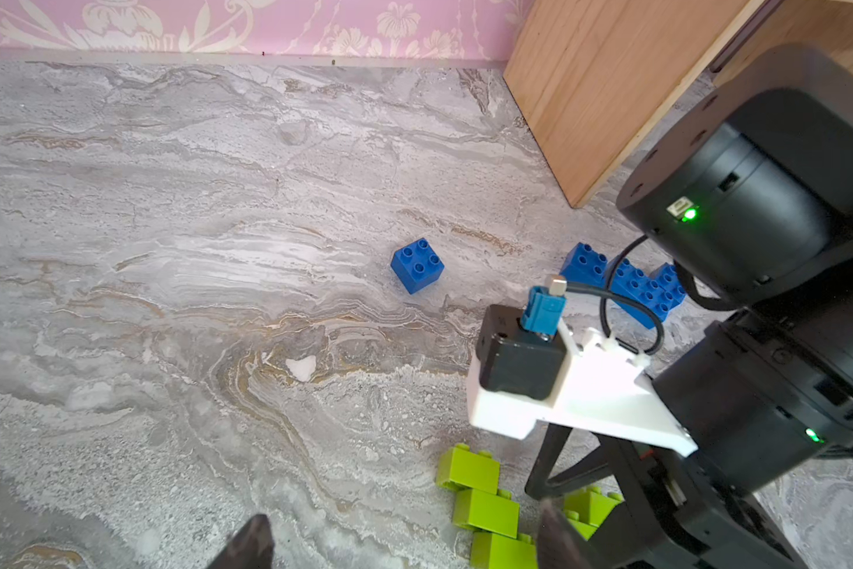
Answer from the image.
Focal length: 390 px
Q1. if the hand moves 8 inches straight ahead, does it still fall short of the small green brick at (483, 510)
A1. No.

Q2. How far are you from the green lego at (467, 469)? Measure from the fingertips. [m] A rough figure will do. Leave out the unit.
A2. 0.17

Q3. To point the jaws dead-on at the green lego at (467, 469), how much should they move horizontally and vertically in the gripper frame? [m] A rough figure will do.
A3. 0.04 right, 0.11 down

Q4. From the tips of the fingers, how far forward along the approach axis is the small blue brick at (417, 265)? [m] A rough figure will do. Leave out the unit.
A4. 0.24

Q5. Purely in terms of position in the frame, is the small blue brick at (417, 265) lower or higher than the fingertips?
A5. Higher.

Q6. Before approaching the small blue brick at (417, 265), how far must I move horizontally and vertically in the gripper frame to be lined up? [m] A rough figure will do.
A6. 0.01 right, 0.03 down

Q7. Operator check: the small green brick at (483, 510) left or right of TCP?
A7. right

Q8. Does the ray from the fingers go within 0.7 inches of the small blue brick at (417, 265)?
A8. No.

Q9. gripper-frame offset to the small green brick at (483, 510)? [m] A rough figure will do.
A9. 0.05 right, 0.13 down, 0.10 forward

